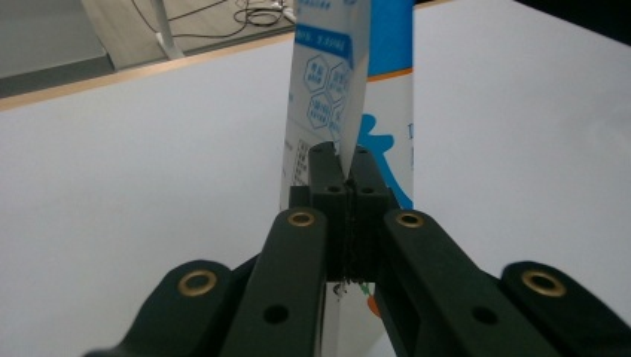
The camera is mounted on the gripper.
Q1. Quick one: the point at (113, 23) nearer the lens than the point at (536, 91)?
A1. No

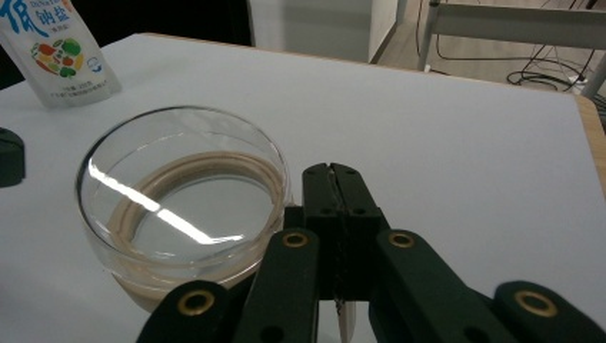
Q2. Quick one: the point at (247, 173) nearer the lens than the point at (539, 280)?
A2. Yes

